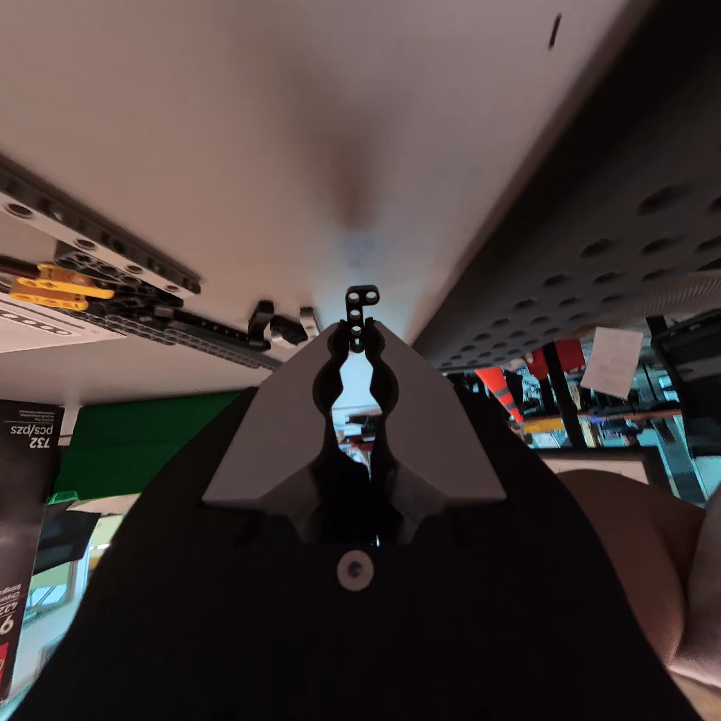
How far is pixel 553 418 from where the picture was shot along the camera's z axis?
2.704 metres

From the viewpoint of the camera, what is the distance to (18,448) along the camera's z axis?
0.967ft

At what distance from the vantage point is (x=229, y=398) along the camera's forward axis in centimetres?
35.9

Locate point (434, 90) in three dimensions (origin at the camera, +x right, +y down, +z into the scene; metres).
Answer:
(0.018, -0.066, 0.073)

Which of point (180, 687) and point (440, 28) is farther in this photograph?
point (440, 28)

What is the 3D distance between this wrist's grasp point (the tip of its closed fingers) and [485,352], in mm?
123

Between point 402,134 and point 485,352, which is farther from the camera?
point 485,352

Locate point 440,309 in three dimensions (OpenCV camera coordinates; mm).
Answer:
(50, -32, 188)

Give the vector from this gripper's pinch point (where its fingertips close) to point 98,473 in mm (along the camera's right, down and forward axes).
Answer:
(-276, 134, 166)

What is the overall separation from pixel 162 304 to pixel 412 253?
0.117 metres

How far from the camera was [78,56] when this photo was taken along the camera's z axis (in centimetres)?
6.1

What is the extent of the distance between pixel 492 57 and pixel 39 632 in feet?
21.321

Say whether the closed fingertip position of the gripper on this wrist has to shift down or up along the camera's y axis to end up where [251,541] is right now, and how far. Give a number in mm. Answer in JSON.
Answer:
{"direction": "down", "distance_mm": 50}

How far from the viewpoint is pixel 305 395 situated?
3.61 inches

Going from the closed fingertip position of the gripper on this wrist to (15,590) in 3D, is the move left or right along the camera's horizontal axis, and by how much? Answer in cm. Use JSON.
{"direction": "left", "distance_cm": 32.1}

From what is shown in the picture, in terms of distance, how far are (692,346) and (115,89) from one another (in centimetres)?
225.6

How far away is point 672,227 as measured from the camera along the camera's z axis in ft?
0.329

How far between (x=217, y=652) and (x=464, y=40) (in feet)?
0.389

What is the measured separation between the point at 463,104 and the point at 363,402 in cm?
50.6

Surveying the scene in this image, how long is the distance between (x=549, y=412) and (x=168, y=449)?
3.648 meters

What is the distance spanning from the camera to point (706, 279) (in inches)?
9.60

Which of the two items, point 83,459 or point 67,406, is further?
point 67,406

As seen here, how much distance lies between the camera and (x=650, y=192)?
0.277 ft

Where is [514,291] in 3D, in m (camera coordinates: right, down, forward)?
(0.069, -0.031, 0.135)

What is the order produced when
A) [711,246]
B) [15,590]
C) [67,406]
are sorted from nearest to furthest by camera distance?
1. [711,246]
2. [15,590]
3. [67,406]

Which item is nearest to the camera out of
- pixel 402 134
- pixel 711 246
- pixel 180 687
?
pixel 180 687

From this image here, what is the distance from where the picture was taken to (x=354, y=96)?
73 mm
